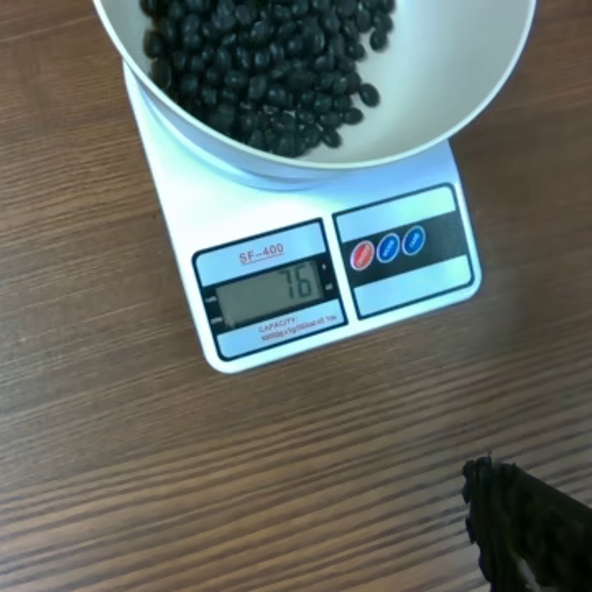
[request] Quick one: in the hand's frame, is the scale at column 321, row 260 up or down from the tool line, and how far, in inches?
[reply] 1.1 down
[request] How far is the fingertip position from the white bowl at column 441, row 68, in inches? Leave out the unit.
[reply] 8.4
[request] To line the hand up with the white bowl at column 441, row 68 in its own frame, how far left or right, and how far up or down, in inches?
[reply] 3.6 to the right, 2.4 up
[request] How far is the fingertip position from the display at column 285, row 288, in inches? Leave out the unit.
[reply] 6.9
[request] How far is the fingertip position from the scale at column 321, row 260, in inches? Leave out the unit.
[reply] 7.2
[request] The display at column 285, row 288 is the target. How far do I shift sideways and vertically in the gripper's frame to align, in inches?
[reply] 1.0 to the right, 1.6 down
